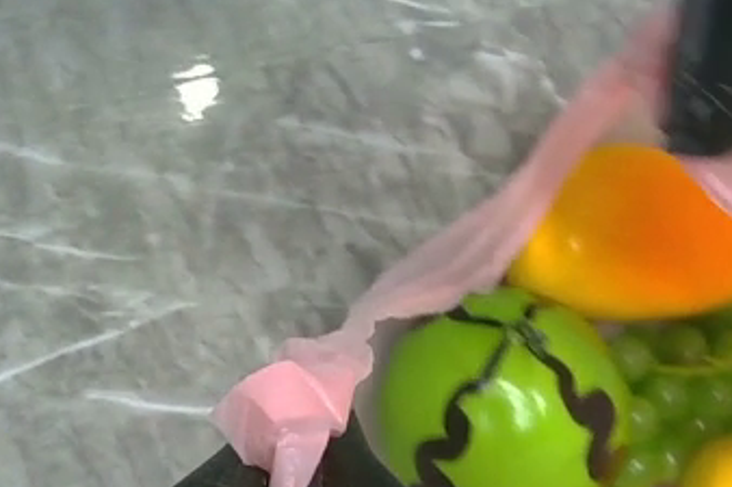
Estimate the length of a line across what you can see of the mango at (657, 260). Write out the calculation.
True size ≈ 7.5 cm
Endpoints: (554, 196), (729, 305)
Apparent size = √((729 - 554)² + (305 - 196)²) = 206 px
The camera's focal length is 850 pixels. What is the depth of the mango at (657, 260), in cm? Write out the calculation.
Depth = focal length × true size / apparent size = 850 × 7.5 / 206 = 30.9 cm
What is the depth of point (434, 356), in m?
0.257
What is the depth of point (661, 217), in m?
0.290
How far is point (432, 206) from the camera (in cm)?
32.9
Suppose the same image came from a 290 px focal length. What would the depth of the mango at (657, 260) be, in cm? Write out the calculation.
Depth = focal length × true size / apparent size = 290 × 7.5 / 206 = 10.6 cm
